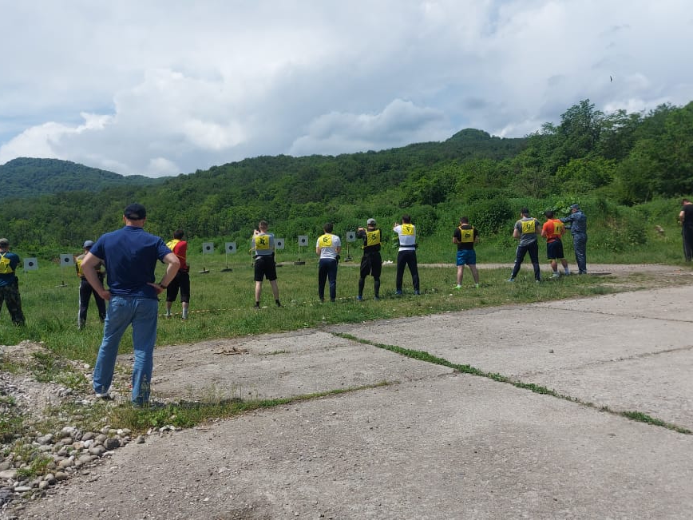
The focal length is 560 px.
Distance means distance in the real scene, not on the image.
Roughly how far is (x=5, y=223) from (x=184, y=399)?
2946 inches

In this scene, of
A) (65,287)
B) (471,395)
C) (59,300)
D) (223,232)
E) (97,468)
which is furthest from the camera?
(223,232)

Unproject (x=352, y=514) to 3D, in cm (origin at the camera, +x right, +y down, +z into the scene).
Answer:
(3, 141, 310)

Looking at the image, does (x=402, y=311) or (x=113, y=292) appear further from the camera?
(x=402, y=311)

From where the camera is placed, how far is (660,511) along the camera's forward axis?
9.84 ft

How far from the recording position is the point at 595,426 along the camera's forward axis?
424cm

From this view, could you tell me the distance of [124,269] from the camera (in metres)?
5.06

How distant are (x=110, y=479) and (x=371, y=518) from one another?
6.01 ft

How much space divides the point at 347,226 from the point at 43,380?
3533 centimetres

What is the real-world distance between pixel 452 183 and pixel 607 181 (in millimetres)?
12610

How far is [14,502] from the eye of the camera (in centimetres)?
345

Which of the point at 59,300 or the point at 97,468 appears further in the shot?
the point at 59,300

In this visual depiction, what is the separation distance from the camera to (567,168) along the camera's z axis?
52.2m

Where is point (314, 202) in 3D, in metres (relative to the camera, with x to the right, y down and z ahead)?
(-4.40, -7.76, 75.07)

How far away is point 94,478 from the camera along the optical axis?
3.70 metres

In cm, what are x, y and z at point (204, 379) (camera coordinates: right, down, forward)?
(-156, 132, 607)

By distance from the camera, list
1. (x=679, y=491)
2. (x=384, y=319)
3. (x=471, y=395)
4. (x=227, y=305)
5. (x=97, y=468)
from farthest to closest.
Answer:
(x=227, y=305) → (x=384, y=319) → (x=471, y=395) → (x=97, y=468) → (x=679, y=491)

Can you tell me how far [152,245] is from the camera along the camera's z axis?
5.15m

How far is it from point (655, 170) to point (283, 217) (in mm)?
42303

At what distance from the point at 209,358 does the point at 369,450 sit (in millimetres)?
3761

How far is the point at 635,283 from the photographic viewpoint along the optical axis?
1273cm

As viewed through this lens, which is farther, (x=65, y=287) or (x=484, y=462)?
(x=65, y=287)

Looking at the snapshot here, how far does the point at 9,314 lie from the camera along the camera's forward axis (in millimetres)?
10754
